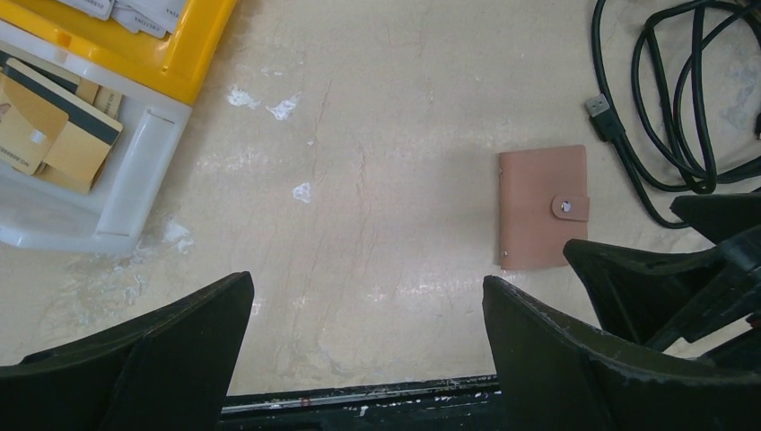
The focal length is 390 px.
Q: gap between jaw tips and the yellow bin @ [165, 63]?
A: 22 cm.
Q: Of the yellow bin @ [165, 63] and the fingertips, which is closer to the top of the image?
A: The yellow bin @ [165, 63].
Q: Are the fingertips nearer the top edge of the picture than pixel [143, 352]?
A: Yes.
